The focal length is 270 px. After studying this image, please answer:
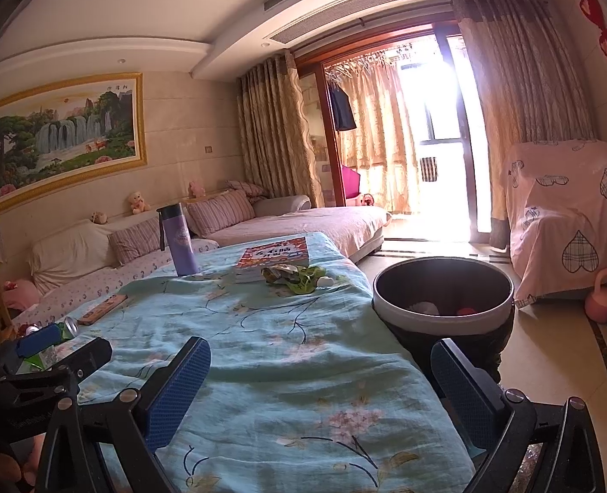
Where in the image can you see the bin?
(443, 307)

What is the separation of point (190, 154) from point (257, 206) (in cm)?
100.4

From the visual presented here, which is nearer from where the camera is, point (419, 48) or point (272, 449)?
point (272, 449)

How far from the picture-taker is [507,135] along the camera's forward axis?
1422 mm

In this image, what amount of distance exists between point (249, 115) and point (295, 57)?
0.91 metres

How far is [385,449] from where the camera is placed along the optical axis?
139 mm

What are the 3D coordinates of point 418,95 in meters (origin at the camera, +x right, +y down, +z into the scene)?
(1.541, -2.120, 2.984)

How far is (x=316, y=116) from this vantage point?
2.80 metres

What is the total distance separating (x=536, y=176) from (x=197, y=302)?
5.484 ft

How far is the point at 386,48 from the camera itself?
6.795 ft

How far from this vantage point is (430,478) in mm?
104

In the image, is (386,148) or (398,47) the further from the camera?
(386,148)

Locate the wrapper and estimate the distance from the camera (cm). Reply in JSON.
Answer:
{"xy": [296, 278], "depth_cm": 47.8}

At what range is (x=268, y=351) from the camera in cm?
29.7

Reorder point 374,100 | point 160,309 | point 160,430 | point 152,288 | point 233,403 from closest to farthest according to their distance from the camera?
1. point 160,430
2. point 233,403
3. point 160,309
4. point 152,288
5. point 374,100

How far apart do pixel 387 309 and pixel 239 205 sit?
253.7cm

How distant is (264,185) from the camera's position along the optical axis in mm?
3128

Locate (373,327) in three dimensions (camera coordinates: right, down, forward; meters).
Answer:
(0.080, 0.093, 0.288)

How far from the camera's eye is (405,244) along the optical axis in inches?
90.46
